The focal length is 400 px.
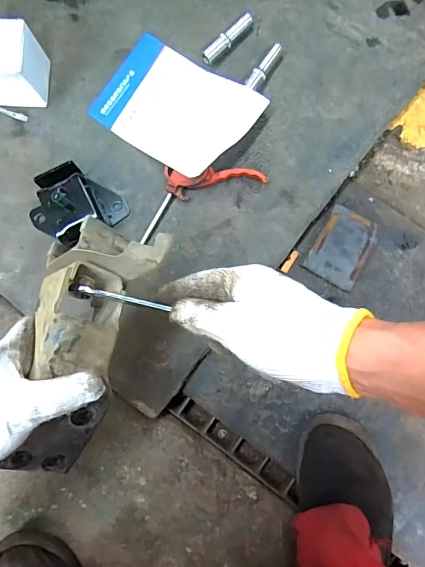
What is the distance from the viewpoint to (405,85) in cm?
51.8

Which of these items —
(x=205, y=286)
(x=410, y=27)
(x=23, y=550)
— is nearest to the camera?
(x=205, y=286)

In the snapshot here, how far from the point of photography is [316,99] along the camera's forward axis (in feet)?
1.716

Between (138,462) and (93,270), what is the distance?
280 mm

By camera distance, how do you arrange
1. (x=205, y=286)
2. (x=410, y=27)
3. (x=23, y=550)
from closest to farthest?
1. (x=205, y=286)
2. (x=23, y=550)
3. (x=410, y=27)

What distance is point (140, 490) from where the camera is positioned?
0.511m

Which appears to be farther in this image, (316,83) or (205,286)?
(316,83)

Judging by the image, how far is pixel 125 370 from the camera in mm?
510

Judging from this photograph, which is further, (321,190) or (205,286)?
(321,190)

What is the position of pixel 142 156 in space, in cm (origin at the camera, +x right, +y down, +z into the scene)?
(-9.5, -17.2, 54.5)

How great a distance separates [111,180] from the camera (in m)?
0.544

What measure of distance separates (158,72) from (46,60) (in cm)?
15.3

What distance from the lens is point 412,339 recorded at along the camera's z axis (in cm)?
23.7

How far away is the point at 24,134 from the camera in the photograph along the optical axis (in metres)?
0.549

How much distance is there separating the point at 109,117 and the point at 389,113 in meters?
0.370

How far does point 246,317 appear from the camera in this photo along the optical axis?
29.5 cm

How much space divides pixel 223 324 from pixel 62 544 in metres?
0.412

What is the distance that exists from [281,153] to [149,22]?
0.261 meters

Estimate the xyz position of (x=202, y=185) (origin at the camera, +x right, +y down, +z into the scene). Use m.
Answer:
(-0.013, -0.127, 0.524)

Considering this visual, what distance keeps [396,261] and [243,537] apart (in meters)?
0.401

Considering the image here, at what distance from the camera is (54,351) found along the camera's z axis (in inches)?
12.63

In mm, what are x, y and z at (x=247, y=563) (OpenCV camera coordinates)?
(43, 343, 495)
